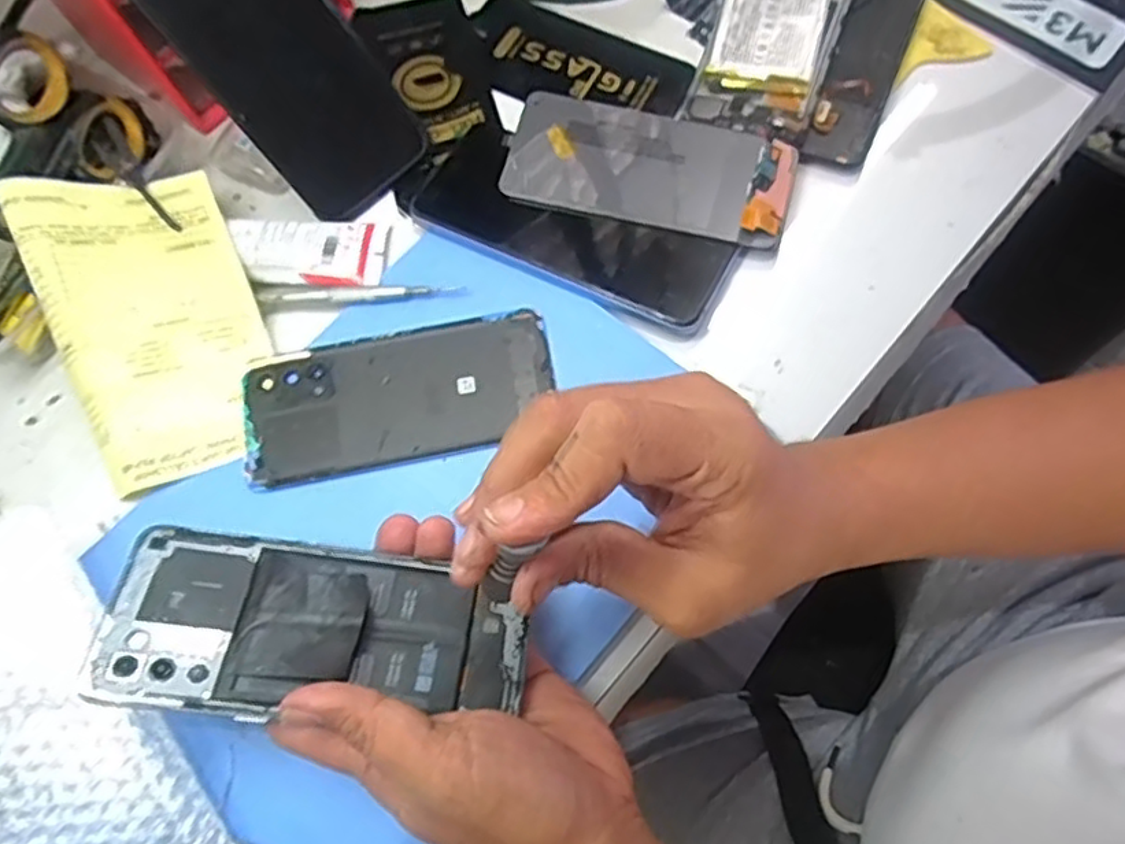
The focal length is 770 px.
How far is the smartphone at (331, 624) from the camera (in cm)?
30.4
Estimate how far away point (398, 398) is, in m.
0.385
